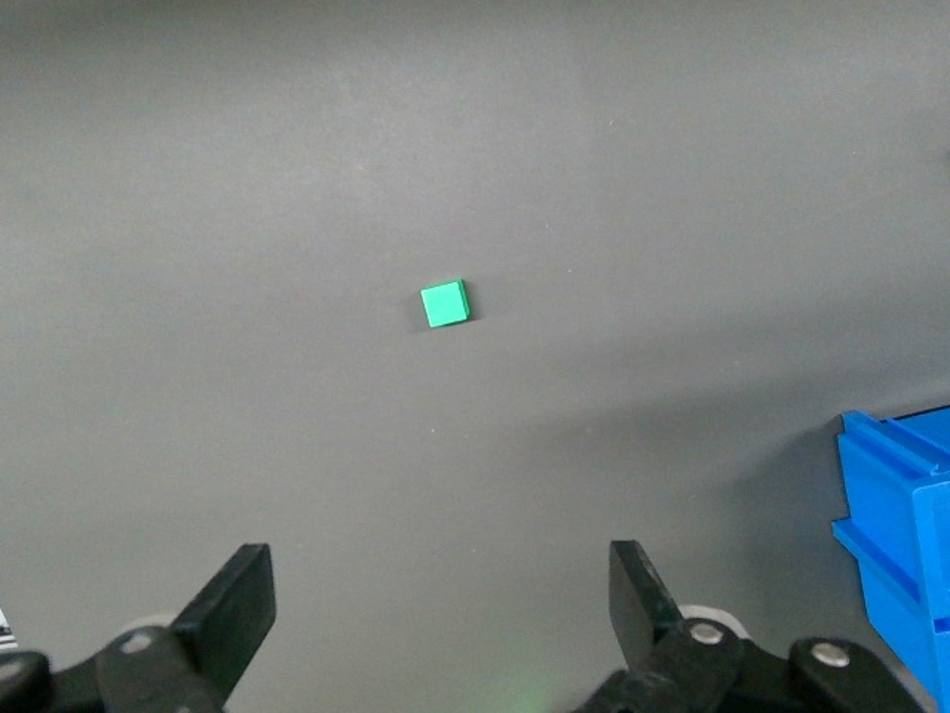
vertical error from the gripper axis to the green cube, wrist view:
84 mm up
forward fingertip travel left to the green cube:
394 mm
